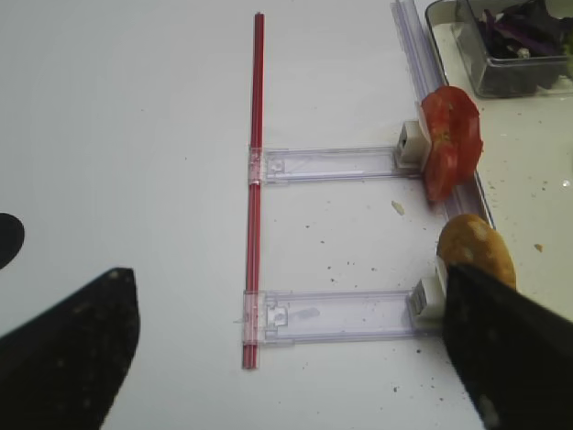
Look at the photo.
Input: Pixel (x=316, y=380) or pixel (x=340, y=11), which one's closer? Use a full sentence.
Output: Comparing how far pixel (x=340, y=11) and pixel (x=316, y=380) are from the camera, the nearer is pixel (x=316, y=380).
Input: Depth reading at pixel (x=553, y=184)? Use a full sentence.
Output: The distance from the camera to pixel (x=553, y=184) comes out to 383 millimeters.
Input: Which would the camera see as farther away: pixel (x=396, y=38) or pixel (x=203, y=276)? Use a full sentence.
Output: Comparing pixel (x=203, y=276) and pixel (x=396, y=38), the more distant object is pixel (x=396, y=38).
